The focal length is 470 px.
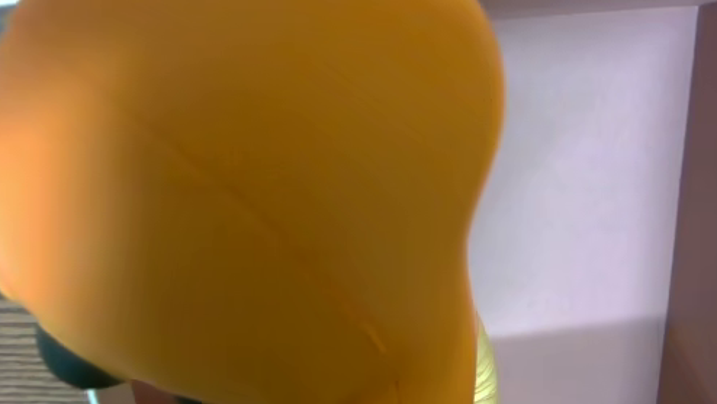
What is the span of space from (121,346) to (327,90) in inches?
1.75

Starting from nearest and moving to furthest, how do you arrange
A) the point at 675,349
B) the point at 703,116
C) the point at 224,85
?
the point at 224,85 < the point at 703,116 < the point at 675,349

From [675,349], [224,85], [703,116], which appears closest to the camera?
[224,85]

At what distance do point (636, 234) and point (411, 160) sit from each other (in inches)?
6.49

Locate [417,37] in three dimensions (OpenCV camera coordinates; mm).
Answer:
(8, -21, 61)

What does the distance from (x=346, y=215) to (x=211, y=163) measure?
0.018m

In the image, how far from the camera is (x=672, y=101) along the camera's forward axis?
173 millimetres

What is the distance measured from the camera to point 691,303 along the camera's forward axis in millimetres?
180

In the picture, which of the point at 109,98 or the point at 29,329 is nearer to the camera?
the point at 109,98

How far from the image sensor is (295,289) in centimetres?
6.2

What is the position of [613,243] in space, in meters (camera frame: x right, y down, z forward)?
(0.105, 0.017, 0.187)

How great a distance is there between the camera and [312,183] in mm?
61

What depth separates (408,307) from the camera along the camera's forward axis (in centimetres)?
6.5

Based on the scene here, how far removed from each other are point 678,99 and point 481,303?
0.360 feet

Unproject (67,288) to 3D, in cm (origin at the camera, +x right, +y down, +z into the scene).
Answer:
(-3.8, 1.1, 6.4)

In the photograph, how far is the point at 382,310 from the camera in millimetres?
64

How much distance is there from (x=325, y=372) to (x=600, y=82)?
15.8 cm

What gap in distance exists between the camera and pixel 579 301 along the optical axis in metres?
0.193

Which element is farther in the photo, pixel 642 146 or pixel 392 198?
pixel 642 146

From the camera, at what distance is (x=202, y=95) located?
2.32 inches

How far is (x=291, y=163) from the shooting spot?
0.060m

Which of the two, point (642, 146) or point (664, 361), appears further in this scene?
point (664, 361)

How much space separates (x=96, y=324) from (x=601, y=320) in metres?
0.195
